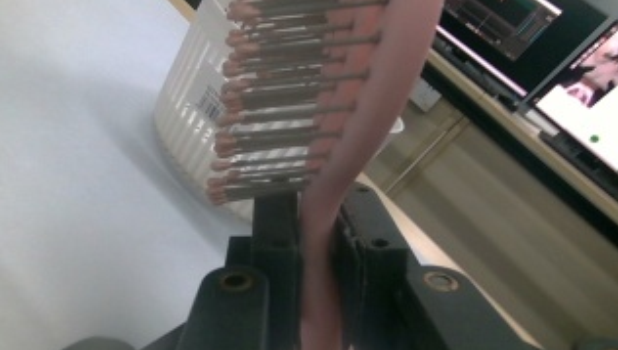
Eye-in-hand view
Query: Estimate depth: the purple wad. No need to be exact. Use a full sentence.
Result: I'd need a view that shows the purple wad, and this one doesn't.
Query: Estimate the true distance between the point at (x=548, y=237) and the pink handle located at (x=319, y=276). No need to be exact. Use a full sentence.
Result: Going straight from the point at (x=548, y=237) to the pink handle located at (x=319, y=276) covers 152 centimeters.
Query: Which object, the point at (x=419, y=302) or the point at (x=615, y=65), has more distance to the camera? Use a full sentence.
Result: Checking the point at (x=419, y=302) against the point at (x=615, y=65), the farther from the camera turns out to be the point at (x=615, y=65).
